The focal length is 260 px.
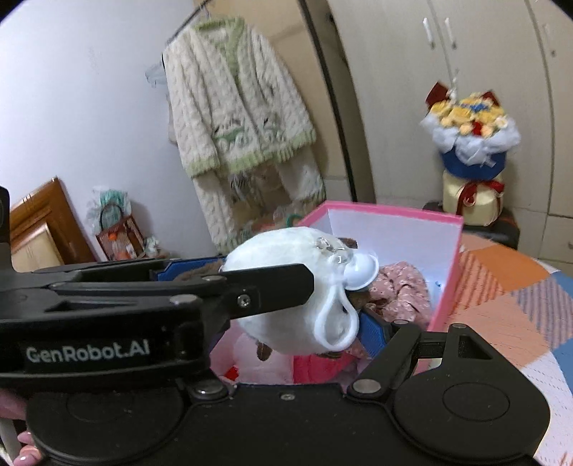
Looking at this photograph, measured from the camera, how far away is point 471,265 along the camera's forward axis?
0.346m

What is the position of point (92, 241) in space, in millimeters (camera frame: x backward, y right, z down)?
(-1125, -1013, -44)

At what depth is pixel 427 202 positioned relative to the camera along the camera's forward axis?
83.2 centimetres

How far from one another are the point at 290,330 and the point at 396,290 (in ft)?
0.530

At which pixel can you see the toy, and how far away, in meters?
(283, 250), 0.126 meters

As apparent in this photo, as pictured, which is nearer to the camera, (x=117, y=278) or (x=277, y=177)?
(x=117, y=278)

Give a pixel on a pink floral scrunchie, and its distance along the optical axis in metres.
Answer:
(401, 290), 0.243 metres

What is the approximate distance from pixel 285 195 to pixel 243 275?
1353 millimetres

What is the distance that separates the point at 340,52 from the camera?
36.89 inches

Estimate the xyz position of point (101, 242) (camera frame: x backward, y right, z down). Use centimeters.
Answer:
(-109.0, -91.7, -3.4)

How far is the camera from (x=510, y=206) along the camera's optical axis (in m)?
0.666

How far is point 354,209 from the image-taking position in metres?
0.364

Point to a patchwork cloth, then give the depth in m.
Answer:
(501, 294), 0.277 m

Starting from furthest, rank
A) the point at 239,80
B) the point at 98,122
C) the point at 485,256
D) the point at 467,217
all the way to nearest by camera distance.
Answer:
the point at 98,122 → the point at 239,80 → the point at 467,217 → the point at 485,256

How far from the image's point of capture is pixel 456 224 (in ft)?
0.877

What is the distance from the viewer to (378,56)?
2.226 ft

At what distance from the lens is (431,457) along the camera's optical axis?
0.034 meters

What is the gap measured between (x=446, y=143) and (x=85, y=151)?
59.07 inches

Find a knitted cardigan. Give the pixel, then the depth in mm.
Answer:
[233,108], 848 mm

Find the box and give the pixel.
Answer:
[448, 258]

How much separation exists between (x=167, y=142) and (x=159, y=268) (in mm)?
1434
